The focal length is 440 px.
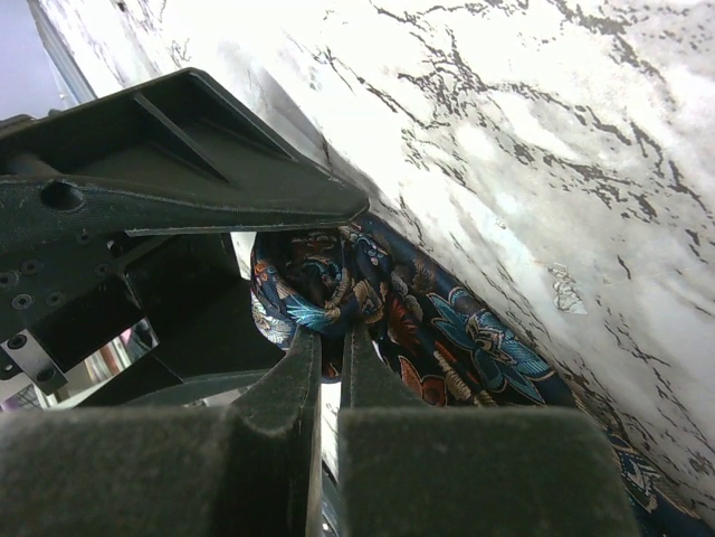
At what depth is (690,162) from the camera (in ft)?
0.224

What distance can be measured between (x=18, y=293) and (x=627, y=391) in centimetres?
17.6

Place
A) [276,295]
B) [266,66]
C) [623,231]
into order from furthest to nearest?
[266,66], [276,295], [623,231]

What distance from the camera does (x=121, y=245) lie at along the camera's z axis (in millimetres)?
162

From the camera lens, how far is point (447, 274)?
12.6 centimetres

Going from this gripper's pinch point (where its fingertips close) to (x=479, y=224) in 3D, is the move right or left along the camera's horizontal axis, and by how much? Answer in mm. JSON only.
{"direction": "right", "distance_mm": 36}

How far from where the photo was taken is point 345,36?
0.390 ft

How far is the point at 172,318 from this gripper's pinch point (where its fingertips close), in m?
0.083

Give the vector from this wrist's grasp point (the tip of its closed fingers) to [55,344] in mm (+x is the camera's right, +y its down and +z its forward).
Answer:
(-106, 7, 10)

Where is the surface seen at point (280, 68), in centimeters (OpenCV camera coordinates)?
(-2.8, -7.0, 15.2)

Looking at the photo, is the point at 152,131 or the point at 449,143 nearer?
the point at 449,143

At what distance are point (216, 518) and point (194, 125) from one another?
0.144m

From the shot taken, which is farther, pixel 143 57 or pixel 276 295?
pixel 143 57

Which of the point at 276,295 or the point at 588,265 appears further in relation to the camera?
the point at 276,295

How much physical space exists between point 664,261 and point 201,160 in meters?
0.122

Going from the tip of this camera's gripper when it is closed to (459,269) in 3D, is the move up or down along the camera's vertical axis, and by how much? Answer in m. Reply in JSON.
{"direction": "up", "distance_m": 0.020}

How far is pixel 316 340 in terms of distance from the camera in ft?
0.397

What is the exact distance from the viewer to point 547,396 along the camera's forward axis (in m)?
0.107

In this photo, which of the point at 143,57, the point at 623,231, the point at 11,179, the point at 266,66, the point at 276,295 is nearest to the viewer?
the point at 623,231

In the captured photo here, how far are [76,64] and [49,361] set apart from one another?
452 mm

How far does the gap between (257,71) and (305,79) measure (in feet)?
0.109

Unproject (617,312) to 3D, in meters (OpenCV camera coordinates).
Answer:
(0.052, 0.009, 0.089)

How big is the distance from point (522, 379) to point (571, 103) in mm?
66

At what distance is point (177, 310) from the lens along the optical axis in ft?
0.621

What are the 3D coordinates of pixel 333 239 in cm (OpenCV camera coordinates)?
(-0.9, -1.0, 14.0)

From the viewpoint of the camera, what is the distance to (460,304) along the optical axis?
121 millimetres

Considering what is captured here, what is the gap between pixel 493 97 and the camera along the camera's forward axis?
0.091m
